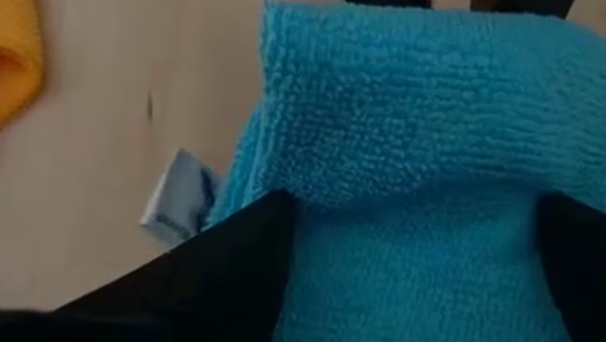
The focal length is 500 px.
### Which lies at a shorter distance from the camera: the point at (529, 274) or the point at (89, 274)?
the point at (529, 274)

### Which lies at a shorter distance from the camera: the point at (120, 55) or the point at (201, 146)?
the point at (201, 146)

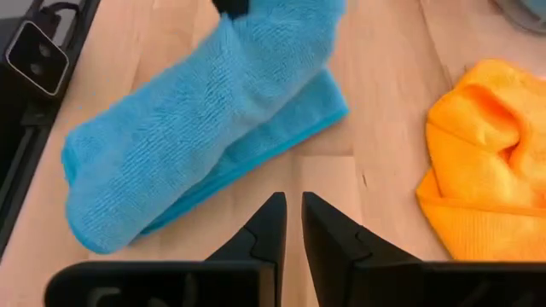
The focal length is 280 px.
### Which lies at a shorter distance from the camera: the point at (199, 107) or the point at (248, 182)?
the point at (199, 107)

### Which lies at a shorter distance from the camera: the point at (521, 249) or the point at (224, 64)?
the point at (224, 64)

